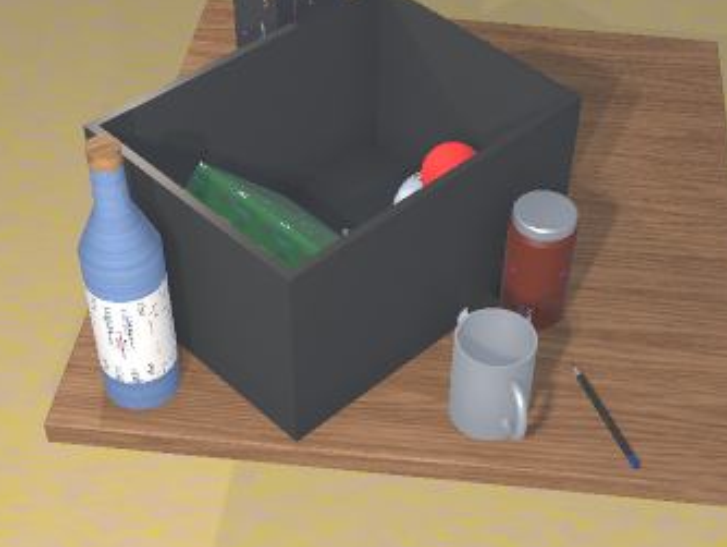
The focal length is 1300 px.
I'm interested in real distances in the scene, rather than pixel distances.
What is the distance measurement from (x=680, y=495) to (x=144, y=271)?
1.833ft

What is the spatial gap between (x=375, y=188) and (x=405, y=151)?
0.067 m

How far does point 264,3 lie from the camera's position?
4.741 ft

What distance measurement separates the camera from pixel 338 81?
4.970 feet

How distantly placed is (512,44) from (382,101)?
0.990 ft

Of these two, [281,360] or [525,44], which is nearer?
[281,360]

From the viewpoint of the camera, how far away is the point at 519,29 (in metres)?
1.821

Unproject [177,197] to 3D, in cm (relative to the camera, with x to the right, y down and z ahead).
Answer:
(-17.1, -7.0, 121.2)

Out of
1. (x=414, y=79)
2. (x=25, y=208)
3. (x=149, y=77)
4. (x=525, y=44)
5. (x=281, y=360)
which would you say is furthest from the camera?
(x=149, y=77)

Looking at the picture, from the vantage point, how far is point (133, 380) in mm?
1281

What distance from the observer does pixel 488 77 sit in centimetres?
141.2

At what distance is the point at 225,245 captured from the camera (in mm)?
1187

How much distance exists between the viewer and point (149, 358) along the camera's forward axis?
1.266 m

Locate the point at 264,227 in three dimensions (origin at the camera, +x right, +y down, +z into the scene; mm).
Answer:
(-98, -45, 1295)

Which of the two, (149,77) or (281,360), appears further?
(149,77)

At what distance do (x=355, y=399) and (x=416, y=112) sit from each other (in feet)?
1.281

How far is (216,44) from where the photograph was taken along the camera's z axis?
70.17 inches
